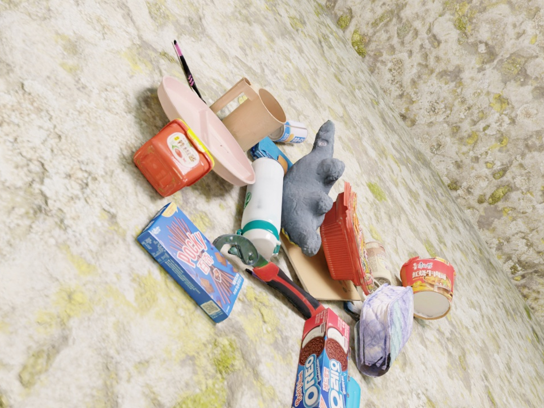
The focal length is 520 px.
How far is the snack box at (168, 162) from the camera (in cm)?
74.5
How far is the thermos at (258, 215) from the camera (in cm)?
89.5
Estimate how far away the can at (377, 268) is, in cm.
118.1
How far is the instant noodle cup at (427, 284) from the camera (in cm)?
129.0
